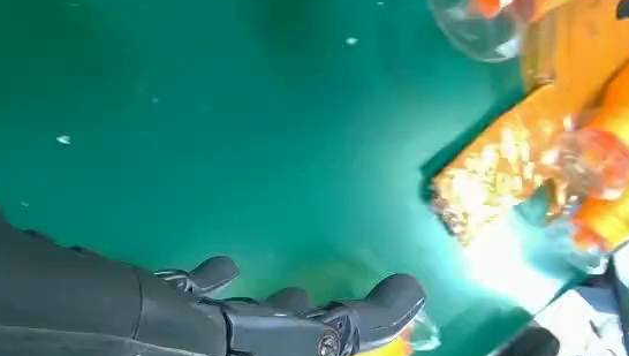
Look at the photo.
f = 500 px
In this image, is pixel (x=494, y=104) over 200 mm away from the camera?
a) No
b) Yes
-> b
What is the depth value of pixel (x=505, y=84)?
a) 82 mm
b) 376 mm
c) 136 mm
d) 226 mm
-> b
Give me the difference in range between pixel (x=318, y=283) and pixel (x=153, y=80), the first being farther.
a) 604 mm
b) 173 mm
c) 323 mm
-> b
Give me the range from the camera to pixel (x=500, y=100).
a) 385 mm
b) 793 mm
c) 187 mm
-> a
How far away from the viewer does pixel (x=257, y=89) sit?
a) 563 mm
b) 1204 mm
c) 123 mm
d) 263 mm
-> d
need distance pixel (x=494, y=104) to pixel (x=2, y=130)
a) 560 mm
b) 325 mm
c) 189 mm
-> b
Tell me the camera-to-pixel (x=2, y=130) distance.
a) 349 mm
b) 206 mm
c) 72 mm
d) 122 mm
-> b
